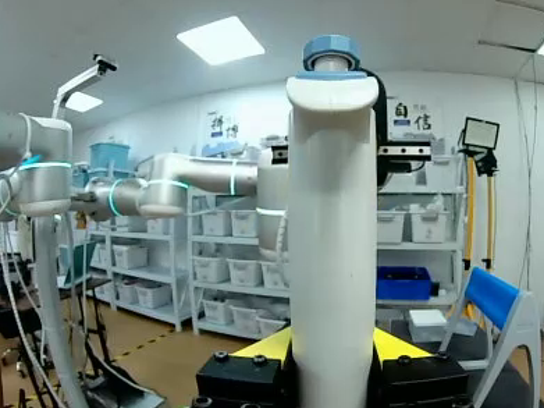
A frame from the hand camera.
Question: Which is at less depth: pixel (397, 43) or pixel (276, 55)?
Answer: Pixel (397, 43), I think.

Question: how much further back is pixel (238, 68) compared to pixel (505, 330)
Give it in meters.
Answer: That's about 2.55 m.

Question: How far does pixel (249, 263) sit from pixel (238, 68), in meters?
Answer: Just about 1.94 m.

